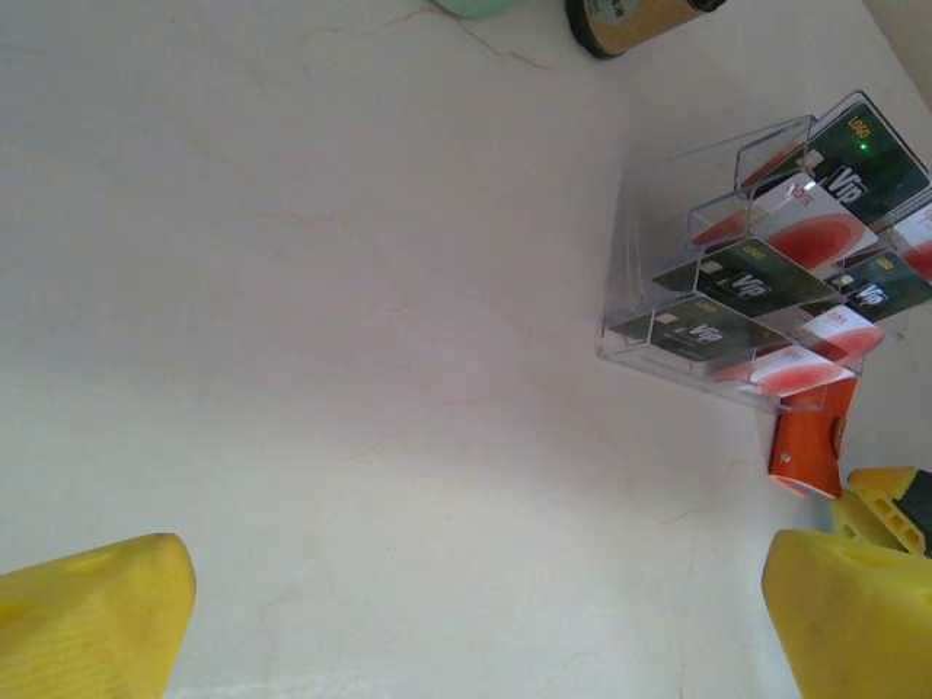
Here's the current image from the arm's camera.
After turning this image a quarter turn counterclockwise, is the black credit card near x=696, y=328 above or below the dark card near x=881, y=287?
Answer:
below
In a Ken Burns effect going from the dark card near x=881, y=287 to the black credit card near x=696, y=328, does the view drift left or right?
Answer:
left
